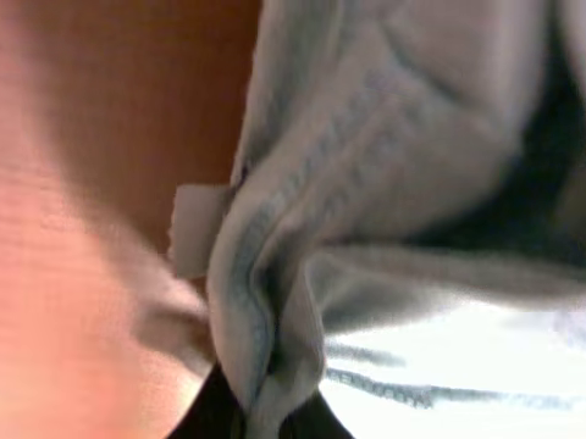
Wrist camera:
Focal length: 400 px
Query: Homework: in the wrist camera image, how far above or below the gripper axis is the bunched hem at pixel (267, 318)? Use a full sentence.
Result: The vertical component of the bunched hem at pixel (267, 318)'s offset from the gripper axis, in the wrist image, is 1.1 cm up.
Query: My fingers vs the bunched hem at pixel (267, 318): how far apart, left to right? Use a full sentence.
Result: The TCP must translate sideways to align with the bunched hem at pixel (267, 318), by 0.3 cm right.
